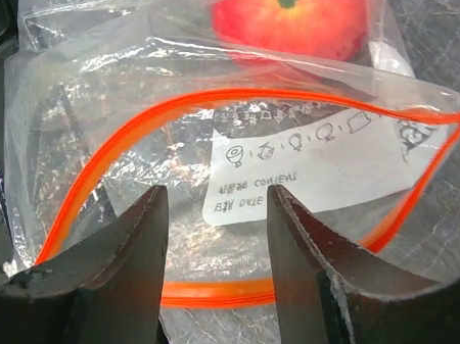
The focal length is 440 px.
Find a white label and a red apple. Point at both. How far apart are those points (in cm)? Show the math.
White label: pixel (346, 159), depth: about 19.1 cm
Red apple: pixel (301, 14), depth: about 18.0 cm
Difference across the image: about 6.3 cm
Depth difference = 19.1 - 18.0 = 1.1 cm
Total distance = sqrt(difference across the image^2 + depth difference^2) = sqrt(6.3^2 + 1.1^2) = 6.4 cm
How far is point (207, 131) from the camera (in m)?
0.23
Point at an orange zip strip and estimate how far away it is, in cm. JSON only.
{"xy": [246, 292], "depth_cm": 21.2}
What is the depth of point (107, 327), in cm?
6.7
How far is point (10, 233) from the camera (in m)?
0.27
